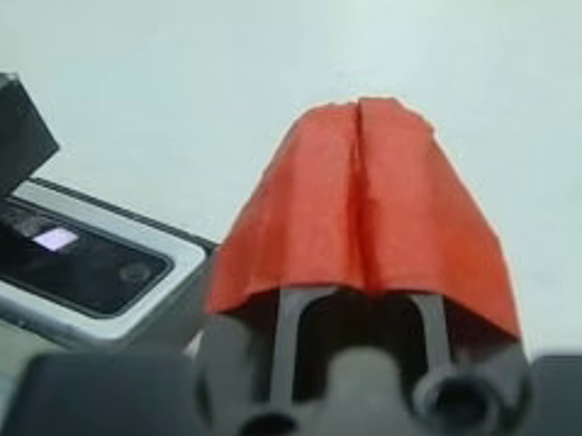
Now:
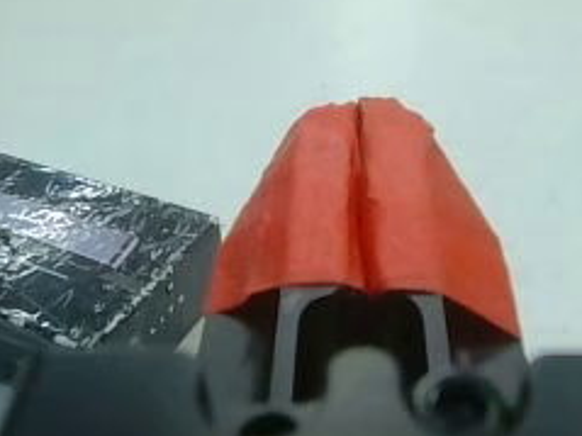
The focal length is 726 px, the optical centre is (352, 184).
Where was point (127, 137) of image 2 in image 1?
[132, 126]
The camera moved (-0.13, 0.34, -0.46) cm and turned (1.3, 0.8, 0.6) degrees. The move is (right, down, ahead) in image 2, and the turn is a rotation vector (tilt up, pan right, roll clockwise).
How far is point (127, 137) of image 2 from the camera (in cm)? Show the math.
Same point in image 1: (132, 126)
Lens distortion: small
Without the rotation = (132, 126) rotated by (-1.3, -0.8, -0.6) degrees = (121, 145)
Shift in y = 145 − 137 = 8 px, too small to triangulate
Depth ≈ 29.7 cm
